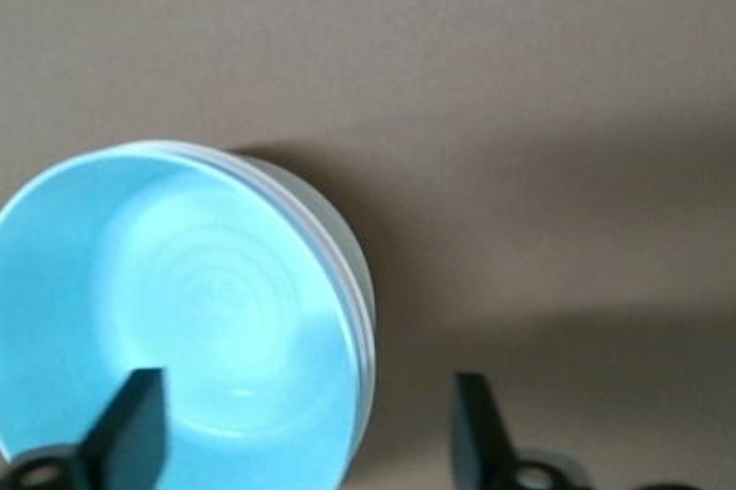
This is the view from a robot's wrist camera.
Operator: Left or right: which way must the jaws travel to line up with the blue bowl seen at (189, 259)?
Robot: Left.
Operator: Along the approach axis only, how far from the fingertips to the blue bowl seen at (189, 259)?
Robot: Approximately 76 millimeters.
